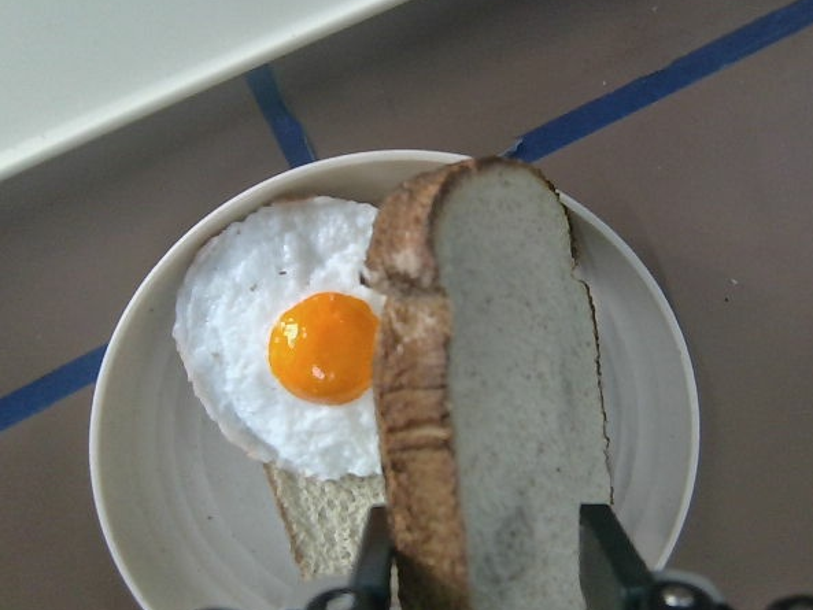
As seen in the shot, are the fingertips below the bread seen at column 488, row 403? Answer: Yes
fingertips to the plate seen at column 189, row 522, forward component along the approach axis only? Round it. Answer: 6 centimeters
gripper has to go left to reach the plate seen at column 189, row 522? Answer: Yes
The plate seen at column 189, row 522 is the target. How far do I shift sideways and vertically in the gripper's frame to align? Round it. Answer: Left: 10 centimeters and down: 2 centimeters
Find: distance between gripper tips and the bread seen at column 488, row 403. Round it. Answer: 5 centimeters
